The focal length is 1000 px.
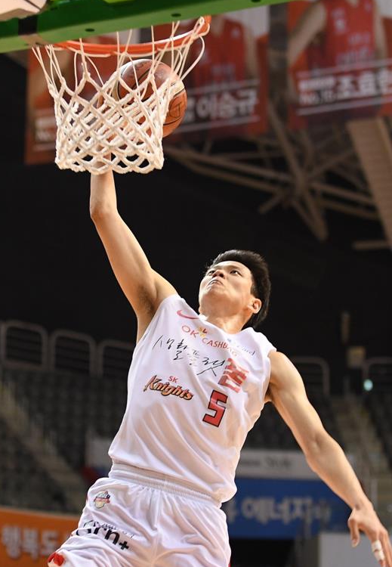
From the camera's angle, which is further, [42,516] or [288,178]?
[288,178]

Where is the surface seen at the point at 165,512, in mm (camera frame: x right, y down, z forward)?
(-108, 823, 3573)

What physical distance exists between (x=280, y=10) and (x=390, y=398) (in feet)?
28.5

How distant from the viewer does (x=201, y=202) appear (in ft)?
66.5

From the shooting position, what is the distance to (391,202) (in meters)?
17.7

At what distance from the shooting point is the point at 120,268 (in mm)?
3919

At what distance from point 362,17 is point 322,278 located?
27.7ft

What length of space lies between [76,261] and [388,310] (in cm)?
666

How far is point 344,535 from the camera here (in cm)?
1453

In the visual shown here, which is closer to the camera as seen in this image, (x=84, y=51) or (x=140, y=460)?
(x=140, y=460)

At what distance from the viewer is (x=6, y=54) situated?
1816 cm

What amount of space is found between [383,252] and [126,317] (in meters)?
6.04

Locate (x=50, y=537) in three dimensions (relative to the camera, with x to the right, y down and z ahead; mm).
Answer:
(-2050, 3564, 14002)

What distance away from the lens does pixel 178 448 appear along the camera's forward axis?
3.65m

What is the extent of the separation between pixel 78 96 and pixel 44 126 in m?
10.5

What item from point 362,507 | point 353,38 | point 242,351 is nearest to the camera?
point 362,507

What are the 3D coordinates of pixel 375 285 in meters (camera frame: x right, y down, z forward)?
(3.79, 0.04, 21.01)

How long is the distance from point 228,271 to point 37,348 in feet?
47.8

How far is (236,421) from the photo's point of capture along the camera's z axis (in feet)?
12.3

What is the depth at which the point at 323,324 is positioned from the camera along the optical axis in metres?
20.8

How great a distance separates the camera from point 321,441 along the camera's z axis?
3.75m

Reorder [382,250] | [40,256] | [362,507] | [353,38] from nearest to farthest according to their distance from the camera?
[362,507] < [353,38] < [40,256] < [382,250]

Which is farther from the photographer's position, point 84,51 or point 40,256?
point 40,256
